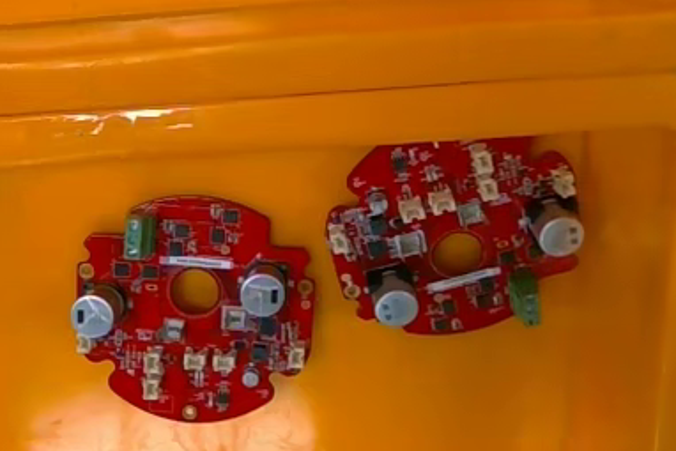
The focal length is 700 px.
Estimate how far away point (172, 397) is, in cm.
27.3
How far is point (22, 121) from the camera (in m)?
0.190
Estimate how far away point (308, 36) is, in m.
0.183
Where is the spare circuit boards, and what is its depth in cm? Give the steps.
Position in the image: (195, 305)
Edge pixels: (77, 301), (312, 317)
Span in pixels = √((312 - 77)² + (317 - 301)²) = 236 px
Real span ≈ 8.7 cm
Distance from the camera = focal length · real span / span in pixels = 700 · 8.7 / 236 = 25.8 cm
